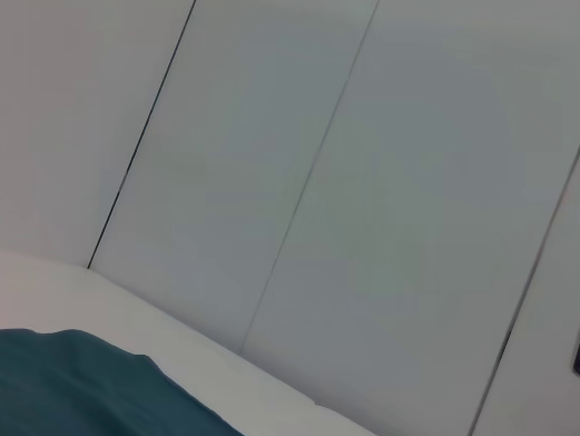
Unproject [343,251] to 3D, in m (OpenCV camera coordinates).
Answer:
(0.083, 0.052, 1.061)

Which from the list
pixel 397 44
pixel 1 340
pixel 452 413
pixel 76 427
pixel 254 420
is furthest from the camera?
pixel 397 44

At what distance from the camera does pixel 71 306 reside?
0.95 metres

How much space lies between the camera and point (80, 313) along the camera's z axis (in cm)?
92.6

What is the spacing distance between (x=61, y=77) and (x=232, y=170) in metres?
0.33

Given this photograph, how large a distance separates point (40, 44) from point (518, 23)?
2.450 feet

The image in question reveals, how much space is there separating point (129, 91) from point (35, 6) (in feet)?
0.78

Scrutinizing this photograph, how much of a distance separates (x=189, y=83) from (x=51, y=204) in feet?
1.12

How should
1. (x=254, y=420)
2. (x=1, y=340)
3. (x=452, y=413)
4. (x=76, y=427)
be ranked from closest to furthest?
(x=76, y=427) < (x=1, y=340) < (x=254, y=420) < (x=452, y=413)

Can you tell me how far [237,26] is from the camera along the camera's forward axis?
1266mm

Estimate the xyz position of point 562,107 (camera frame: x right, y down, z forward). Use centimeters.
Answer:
(37.7, -15.3, 95.7)

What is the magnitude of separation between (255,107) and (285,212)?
21.1 cm

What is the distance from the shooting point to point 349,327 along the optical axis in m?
1.03

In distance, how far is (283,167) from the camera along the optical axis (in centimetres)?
115.2

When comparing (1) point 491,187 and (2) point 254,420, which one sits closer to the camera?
(2) point 254,420

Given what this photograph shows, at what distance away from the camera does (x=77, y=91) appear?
117.8cm

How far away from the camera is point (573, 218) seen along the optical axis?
913mm

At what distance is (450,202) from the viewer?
39.29 inches

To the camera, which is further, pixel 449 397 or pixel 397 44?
pixel 397 44

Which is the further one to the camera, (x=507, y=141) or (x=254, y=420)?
(x=507, y=141)

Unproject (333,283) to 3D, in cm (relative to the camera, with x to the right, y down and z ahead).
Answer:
(6.7, 10.2, 105.7)

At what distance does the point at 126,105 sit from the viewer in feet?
4.15

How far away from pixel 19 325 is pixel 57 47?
1.809ft
